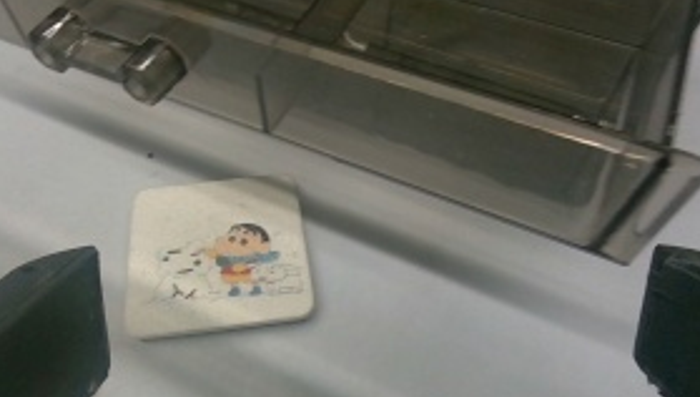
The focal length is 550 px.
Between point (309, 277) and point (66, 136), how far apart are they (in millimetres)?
119

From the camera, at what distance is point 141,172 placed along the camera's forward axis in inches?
7.94

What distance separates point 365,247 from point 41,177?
12.3 cm

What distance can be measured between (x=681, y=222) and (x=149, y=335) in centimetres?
18.5

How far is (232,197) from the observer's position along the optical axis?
190 millimetres

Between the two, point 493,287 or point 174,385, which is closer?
point 174,385

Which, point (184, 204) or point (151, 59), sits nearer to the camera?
point (151, 59)

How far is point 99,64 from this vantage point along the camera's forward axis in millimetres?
115

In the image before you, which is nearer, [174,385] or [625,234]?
[625,234]

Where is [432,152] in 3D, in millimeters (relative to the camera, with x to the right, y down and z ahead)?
(16, -9, 106)

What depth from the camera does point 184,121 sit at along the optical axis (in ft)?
0.720

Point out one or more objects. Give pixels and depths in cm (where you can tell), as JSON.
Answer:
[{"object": "small square card", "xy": [219, 257], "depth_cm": 17.3}, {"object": "smoky plastic organizer box", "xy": [465, 69]}]

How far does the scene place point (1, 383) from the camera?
0.196 feet

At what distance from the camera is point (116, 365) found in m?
0.153

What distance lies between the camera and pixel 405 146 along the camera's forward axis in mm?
109

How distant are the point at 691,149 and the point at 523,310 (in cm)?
10.8

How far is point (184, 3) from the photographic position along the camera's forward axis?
4.19 inches

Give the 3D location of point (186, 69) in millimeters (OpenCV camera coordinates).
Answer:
(-35, -28, 117)
